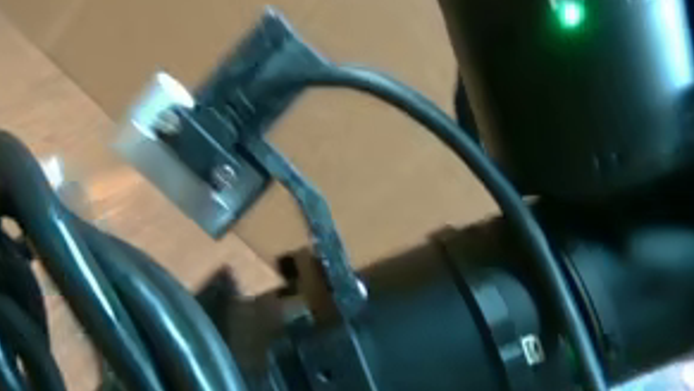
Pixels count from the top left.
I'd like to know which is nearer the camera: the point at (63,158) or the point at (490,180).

Of the point at (490,180) and the point at (63,158), the one nearer the lens is the point at (490,180).

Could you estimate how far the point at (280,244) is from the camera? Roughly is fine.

The point at (280,244) appears at a camera distance of 89 centimetres.

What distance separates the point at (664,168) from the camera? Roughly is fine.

Relative to the camera, the point at (664,168) sits at a depth of 19 centimetres.

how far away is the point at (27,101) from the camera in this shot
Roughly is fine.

The point at (27,101) is at a depth of 79 centimetres.

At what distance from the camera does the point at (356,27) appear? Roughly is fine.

Measured from the camera, the point at (356,27) is 78 centimetres away.

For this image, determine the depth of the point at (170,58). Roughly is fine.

Measured from the camera, the point at (170,58) is 84 centimetres away.

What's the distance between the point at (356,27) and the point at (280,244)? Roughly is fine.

Straight-line distance, the point at (356,27) to the point at (280,244): 26 centimetres.

